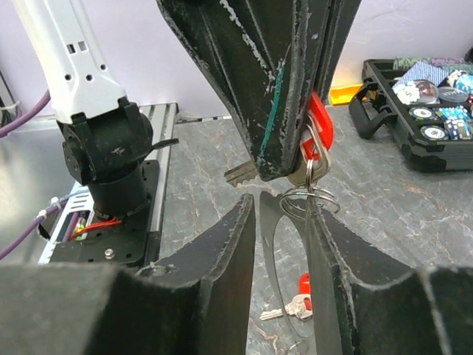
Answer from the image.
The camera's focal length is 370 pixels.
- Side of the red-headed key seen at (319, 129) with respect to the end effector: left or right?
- Right.
